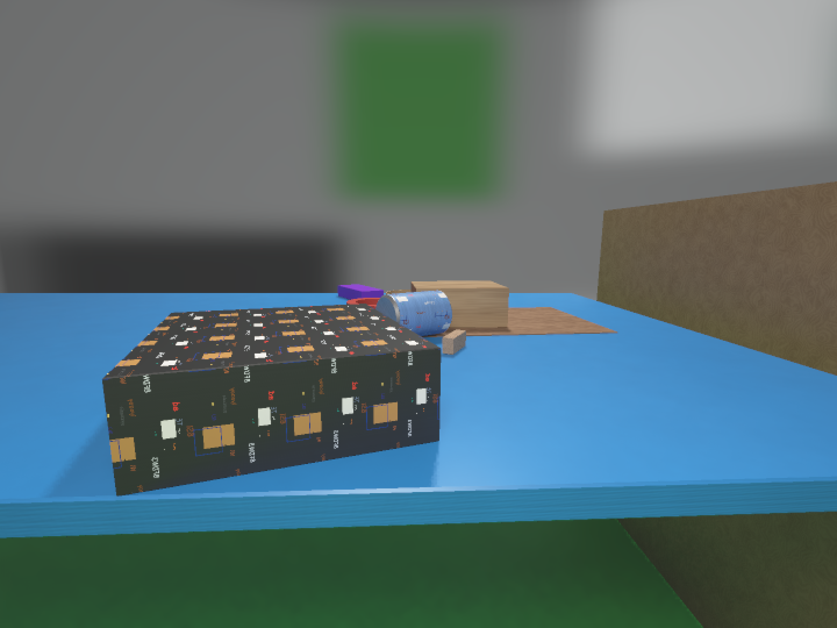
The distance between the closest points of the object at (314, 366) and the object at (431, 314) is 3.7 inches.
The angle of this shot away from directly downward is 80°.
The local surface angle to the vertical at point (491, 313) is 0°.
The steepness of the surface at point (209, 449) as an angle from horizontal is 90°.
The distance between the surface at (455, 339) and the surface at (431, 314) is 3.4 inches.
